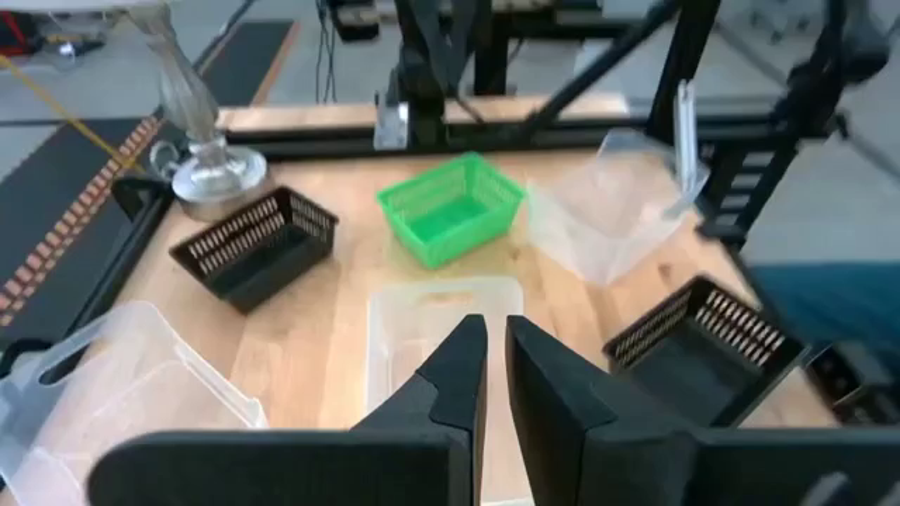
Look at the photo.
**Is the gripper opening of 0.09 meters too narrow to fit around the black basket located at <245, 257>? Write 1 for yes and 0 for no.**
1

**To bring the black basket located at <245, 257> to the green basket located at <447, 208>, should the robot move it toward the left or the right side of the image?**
right

